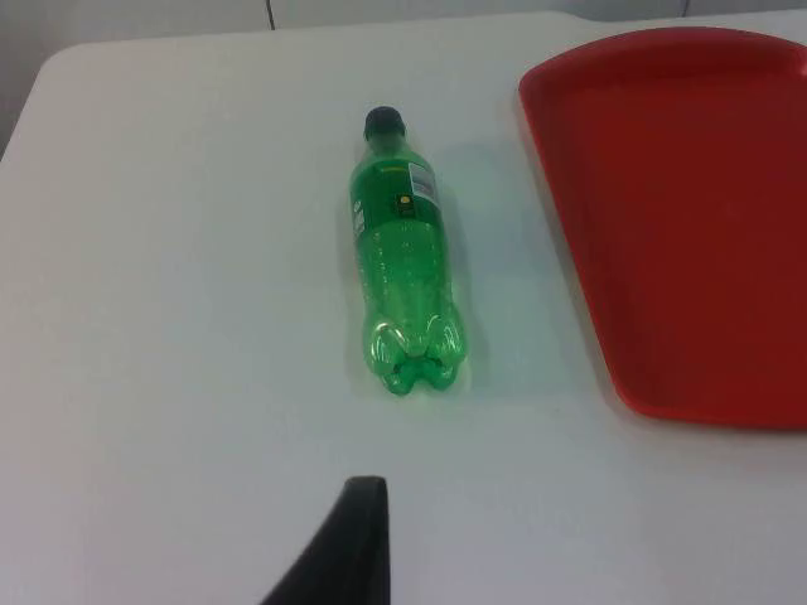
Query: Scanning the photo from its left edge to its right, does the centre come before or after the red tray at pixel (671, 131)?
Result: Before.
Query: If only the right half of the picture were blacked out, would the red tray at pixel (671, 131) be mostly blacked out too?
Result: Yes.
